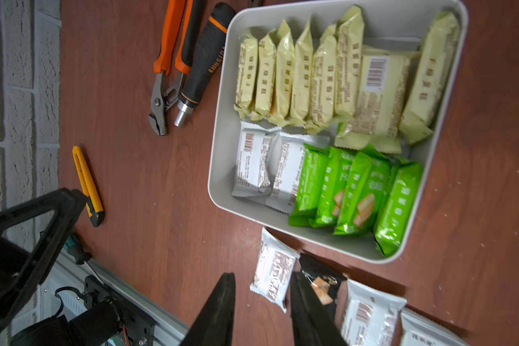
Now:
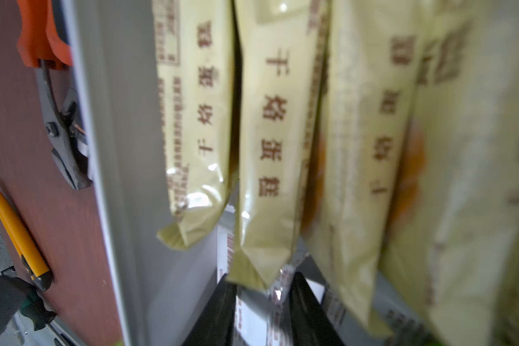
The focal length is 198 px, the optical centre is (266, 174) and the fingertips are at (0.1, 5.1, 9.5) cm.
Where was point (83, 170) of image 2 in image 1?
[167, 125]
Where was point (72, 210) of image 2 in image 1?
[144, 155]
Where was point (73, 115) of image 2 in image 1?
[169, 95]
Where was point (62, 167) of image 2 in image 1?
[154, 123]
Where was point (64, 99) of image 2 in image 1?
[167, 89]
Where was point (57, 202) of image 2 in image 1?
[132, 152]
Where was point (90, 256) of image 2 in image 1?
[148, 186]
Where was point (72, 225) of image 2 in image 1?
[140, 166]
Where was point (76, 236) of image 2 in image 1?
[141, 174]
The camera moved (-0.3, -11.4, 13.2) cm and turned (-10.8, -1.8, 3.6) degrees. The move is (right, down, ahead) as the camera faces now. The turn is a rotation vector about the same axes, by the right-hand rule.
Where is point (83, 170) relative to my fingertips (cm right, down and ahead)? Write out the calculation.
In image 1: (167, 125)
Lens distortion: small
Corrected for the turn = (167, 125) rotated by (10.8, 1.8, -3.6) degrees = (164, 91)
Shift in x = 164 - 83 = 81 px
Pixels from centre = 164 - 266 = -102 px
Depth = (focal length * move right - pixels from centre * move ahead) / shift = (198 * (-0.3) - (-102) * 13.2) / 81 = (-59.4 - (-1346.4)) / 81 = 1287 / 81 = 15.9 cm
Right of the camera = (x - centre x) * depth / focal length = (83 - 266) * 15.9 / 198 = -14.7 cm
Down from the camera = (y - centre y) * depth / focal length = (170 - 174) * 15.9 / 198 = -0.3 cm
From the fingertips = (right, down, depth) - fingertips = (-14.7, -0.3, 15.9) - (0.1, 5.1, 9.5) = (-14.8, -5.4, 6.4) cm
Between the fingers? no
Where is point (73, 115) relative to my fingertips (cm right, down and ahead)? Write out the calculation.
In image 1: (169, 95)
Lens distortion: small
Corrected for the turn = (169, 95) rotated by (10.8, 1.8, -3.6) degrees = (161, 56)
Shift in x = 161 - 73 = 88 px
Pixels from centre = 161 - 266 = -105 px
Depth = (focal length * move right - pixels from centre * move ahead) / shift = (198 * (-0.3) - (-105) * 13.2) / 88 = (-59.4 - (-1386)) / 88 = 1326.6 / 88 = 15.1 cm
Right of the camera ~ -14.8 cm
Down from the camera ~ -4.2 cm
From the fingertips = (right, down, depth) - fingertips = (-14.8, -4.2, 15.1) - (0.1, 5.1, 9.5) = (-14.9, -9.3, 5.6) cm
Between the fingers? no
